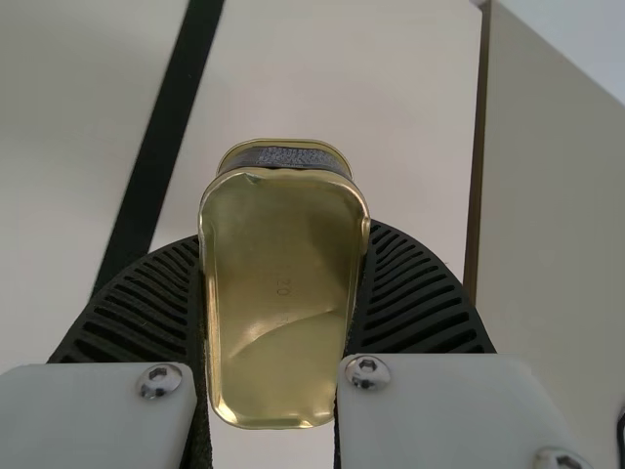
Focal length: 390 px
The distance between the lens and the spot at column 151, row 157 is 25.9 cm.
Comparing the black strip at column 164, row 147 with the can at column 282, row 294, the object at greater depth is the black strip.
The real-world distance between the black strip at column 164, row 147 and the spot at column 38, row 143 is approximately 7.2 cm.
From the camera's viewpoint, the farther of the spot at column 600, row 125 and the spot at column 433, row 237 is the spot at column 600, row 125.
